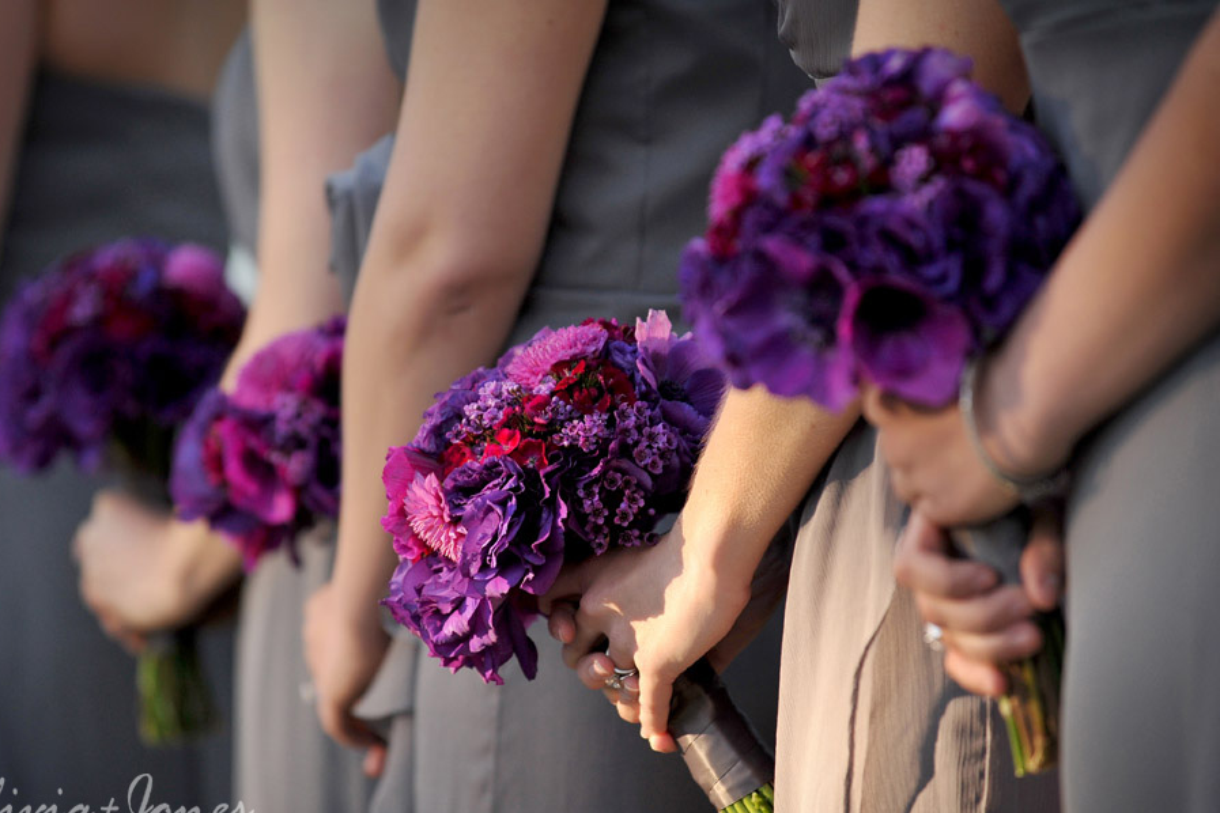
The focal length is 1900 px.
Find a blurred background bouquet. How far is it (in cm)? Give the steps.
Location: (117, 401)
Edges: (101, 246), (158, 740)
Size in the image = √((158 − 101)² + (740 − 246)²) = 497 px
Actual size ≈ 37.7 cm
Depth = focal length × actual size ÷ size in the image = 1900 × 37.7 ÷ 497 = 144.1 cm
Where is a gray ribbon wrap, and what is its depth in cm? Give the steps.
Location: (717, 738)
Edges: (684, 673), (744, 797)
Size in the image = √((744 − 684)² + (797 − 673)²) = 138 px
Actual size ≈ 6.8 cm
Depth = focal length × actual size ÷ size in the image = 1900 × 6.8 ÷ 138 = 93.6 cm
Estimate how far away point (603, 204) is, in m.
1.041
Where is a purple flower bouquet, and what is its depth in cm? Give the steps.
Location: (888, 267)
Edges: (839, 76), (1019, 772)
Size in the image = √((1019 − 839)² + (772 − 76)²) = 719 px
Actual size ≈ 28.4 cm
Depth = focal length × actual size ÷ size in the image = 1900 × 28.4 ÷ 719 = 75.0 cm
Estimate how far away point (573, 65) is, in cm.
100.1
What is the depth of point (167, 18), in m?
1.574
